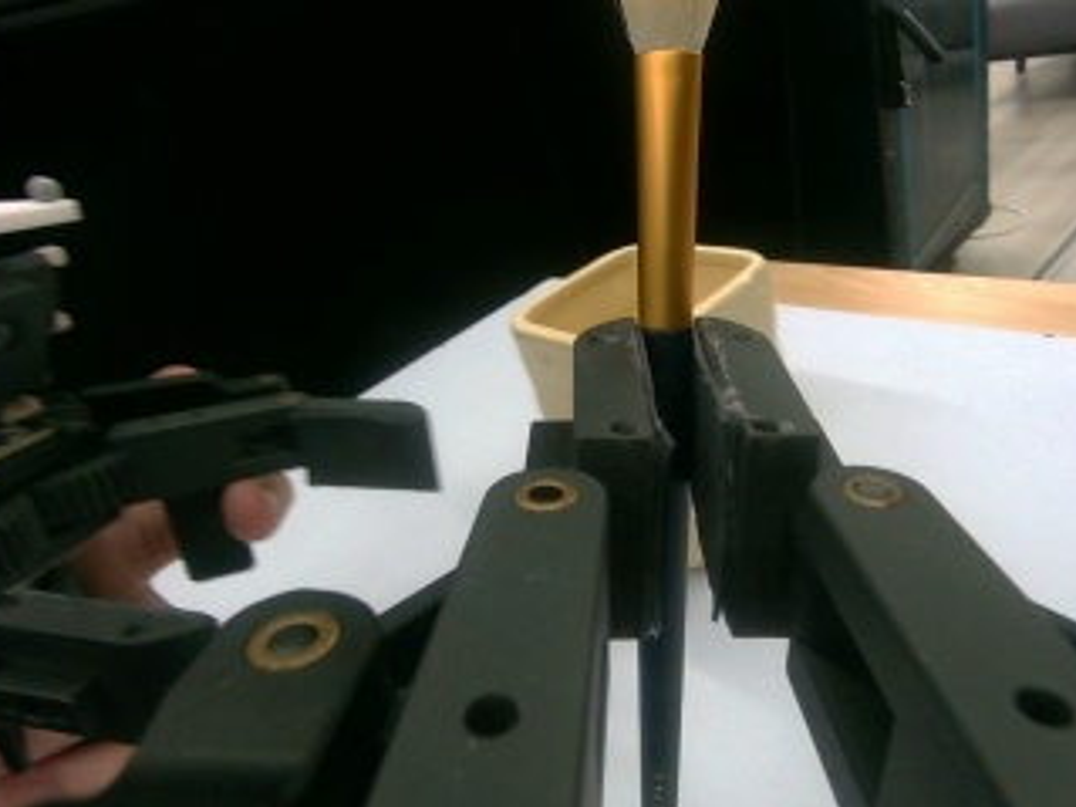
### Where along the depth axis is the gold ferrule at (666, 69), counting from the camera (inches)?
3.4 inches.

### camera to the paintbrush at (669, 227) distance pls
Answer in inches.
3.4 inches.

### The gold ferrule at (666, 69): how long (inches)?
1.3 inches.

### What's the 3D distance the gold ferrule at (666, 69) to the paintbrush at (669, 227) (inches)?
0.8 inches.

